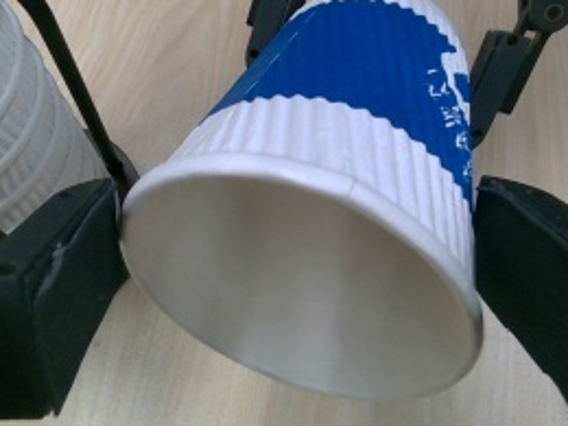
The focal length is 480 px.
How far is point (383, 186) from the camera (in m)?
0.068
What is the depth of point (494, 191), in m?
0.089
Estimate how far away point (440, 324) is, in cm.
8.6
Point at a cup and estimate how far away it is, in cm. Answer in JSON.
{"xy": [291, 158], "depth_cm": 6.9}
